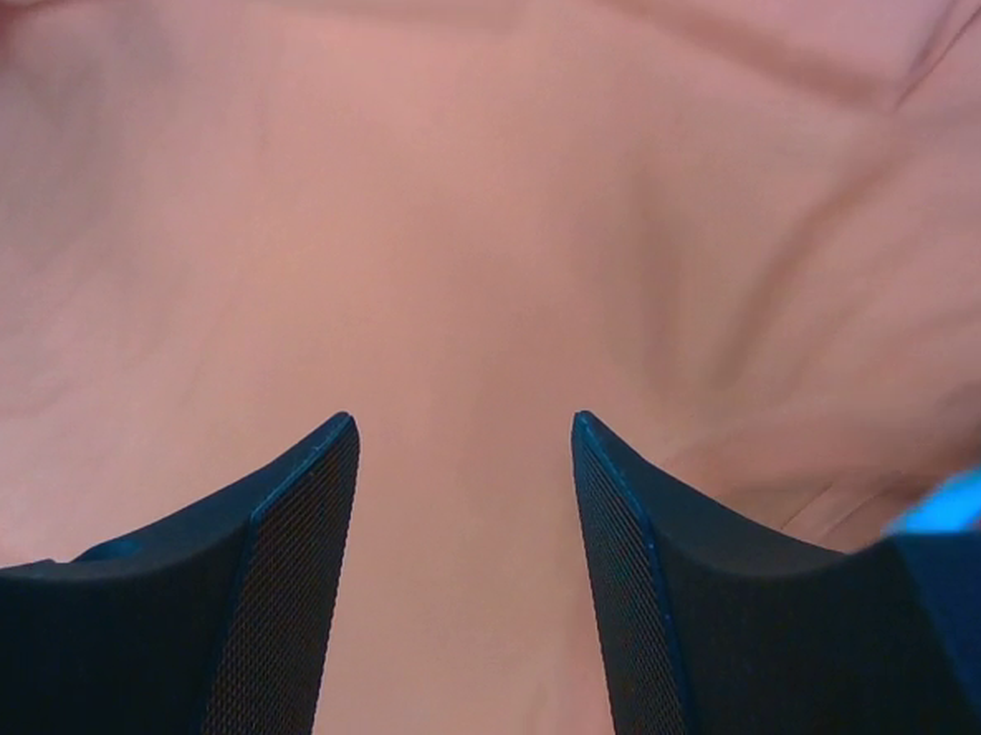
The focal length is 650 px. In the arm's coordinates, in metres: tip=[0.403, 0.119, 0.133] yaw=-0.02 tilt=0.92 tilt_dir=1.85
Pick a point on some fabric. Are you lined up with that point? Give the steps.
Fabric: pixel (467, 196)
Spot straight below the gripper: (580, 387)
Error right in the image ≈ -0.046 m
Error up in the image ≈ 0.080 m
Image right, in the arm's axes = (cos(yaw), sin(yaw)) = (cos(-0.02), sin(-0.02)) = (1.000, -0.020)
Image up, in the arm's axes = (-sin(yaw), cos(yaw)) = (0.020, 1.000)
Move = error right × image right + error up × image up = -0.046 × (1.000, -0.020) + 0.080 × (0.020, 1.000) = (-0.044, 0.081) m
New position = tip + move = (0.403, 0.119) + (-0.044, 0.081) = (0.359, 0.200) m
Length of the move = √((-0.044)² + 0.081²) = 0.092 m
Lined up (within 0.02 m)? 0.092 ≥ 0.02, so no
